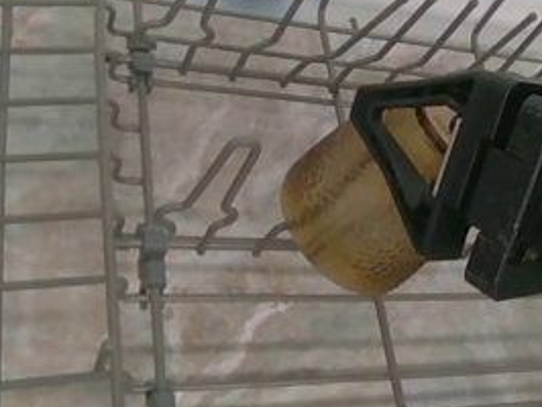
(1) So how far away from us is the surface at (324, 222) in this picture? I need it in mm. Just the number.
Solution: 325
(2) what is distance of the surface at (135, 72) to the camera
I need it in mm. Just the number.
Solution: 400
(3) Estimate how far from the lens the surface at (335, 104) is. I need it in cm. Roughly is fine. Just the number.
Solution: 49
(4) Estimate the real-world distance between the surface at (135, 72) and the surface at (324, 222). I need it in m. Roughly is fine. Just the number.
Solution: 0.14
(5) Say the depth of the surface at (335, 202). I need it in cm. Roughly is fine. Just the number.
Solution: 32
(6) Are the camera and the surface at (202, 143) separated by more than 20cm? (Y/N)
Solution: Y.
